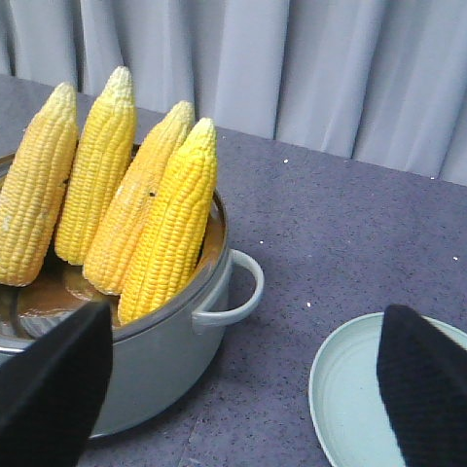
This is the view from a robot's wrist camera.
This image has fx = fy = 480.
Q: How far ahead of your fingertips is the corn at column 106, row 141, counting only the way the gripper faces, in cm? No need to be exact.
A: 32 centimetres
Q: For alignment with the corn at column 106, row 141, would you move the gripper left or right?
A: left
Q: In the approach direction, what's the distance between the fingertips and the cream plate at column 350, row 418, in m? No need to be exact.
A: 0.23 metres
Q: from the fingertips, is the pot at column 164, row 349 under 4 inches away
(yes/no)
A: no
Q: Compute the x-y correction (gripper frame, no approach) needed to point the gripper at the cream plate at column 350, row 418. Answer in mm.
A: 89 millimetres right; 239 millimetres down
